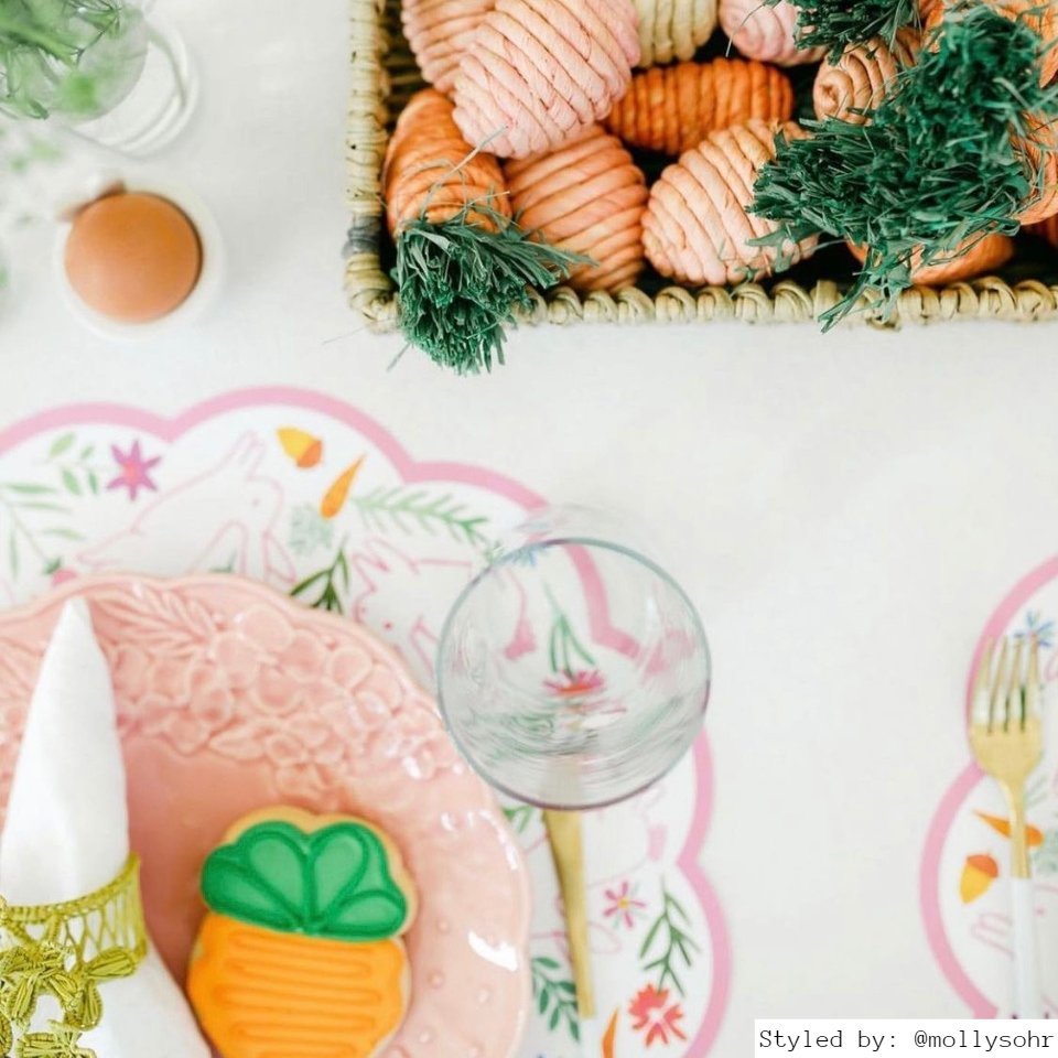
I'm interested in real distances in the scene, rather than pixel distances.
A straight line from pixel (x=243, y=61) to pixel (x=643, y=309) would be 0.179 meters long.
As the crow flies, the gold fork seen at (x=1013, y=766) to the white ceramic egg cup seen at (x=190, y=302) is 0.335 meters.
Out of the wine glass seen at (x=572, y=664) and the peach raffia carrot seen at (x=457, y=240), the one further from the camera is the wine glass.
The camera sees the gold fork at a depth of 0.618 meters.
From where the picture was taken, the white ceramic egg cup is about 0.605 meters away.
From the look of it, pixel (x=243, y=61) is 0.621 meters from the camera.
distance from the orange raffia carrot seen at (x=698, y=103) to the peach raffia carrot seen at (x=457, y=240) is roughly 0.100 meters
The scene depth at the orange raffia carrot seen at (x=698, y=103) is 0.572 meters.
